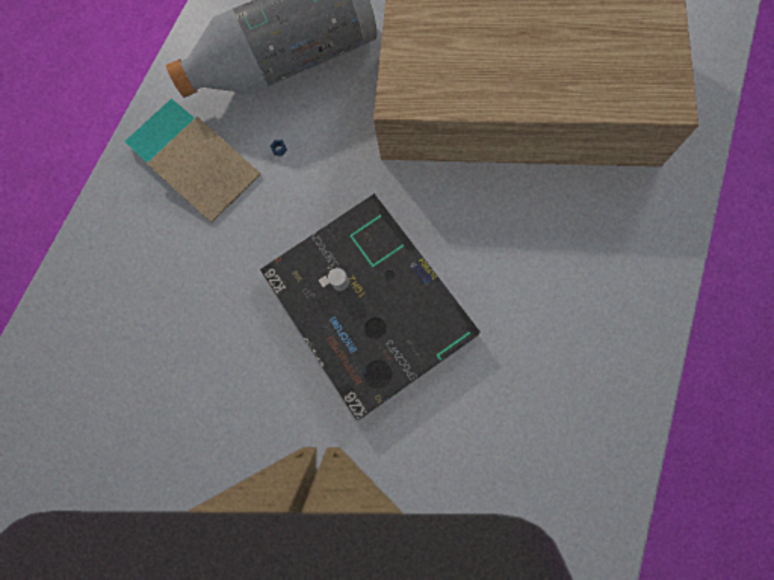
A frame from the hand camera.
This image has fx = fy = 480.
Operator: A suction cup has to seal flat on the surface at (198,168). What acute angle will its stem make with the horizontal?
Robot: 79°
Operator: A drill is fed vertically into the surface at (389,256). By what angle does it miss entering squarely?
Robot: 0°
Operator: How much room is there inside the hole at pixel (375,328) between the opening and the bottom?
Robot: 8 mm
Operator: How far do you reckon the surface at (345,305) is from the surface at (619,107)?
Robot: 257 mm
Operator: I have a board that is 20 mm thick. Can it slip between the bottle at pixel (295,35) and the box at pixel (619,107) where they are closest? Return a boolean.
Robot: false
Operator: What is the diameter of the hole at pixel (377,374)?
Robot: 22 mm
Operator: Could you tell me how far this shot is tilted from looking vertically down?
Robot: 16°
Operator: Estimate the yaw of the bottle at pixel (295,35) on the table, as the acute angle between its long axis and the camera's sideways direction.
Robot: 24°
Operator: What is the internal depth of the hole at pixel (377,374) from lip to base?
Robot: 9 mm
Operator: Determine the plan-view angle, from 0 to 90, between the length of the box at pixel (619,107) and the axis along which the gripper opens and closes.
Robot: 4°
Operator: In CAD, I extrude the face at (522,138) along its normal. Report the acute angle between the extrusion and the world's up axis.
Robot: 90°
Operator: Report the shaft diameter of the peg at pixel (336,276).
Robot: 14 mm
